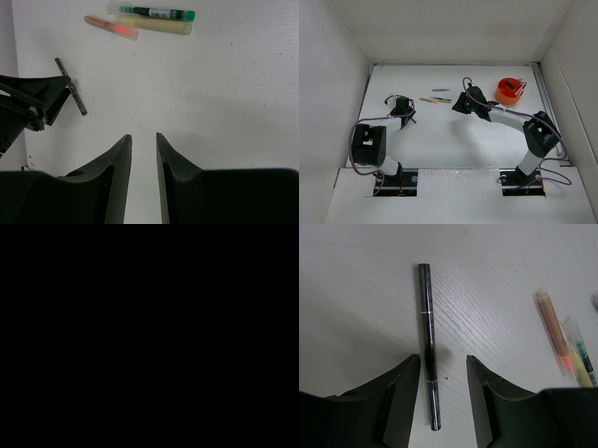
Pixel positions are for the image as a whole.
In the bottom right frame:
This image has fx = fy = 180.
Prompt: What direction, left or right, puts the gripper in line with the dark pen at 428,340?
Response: left

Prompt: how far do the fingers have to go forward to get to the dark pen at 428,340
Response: 0.011 metres

